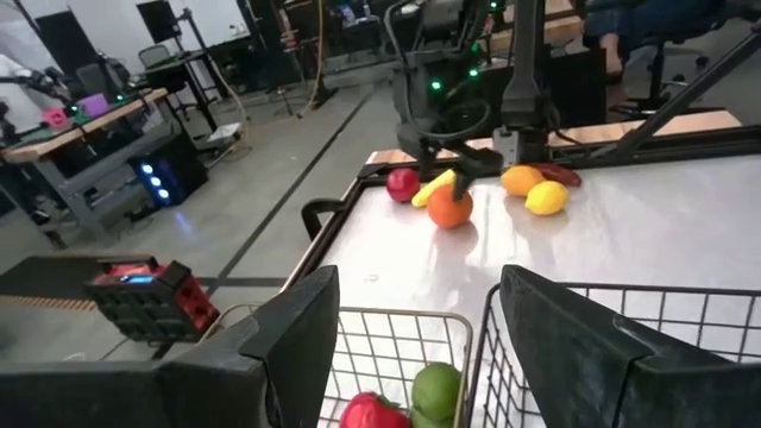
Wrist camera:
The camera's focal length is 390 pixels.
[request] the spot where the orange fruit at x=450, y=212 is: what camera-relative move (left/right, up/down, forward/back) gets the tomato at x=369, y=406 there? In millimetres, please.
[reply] 122 mm to the right, 185 mm up, 273 mm forward
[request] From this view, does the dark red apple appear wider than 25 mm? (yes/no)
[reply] Yes
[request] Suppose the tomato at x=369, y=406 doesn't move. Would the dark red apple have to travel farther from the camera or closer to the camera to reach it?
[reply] Closer
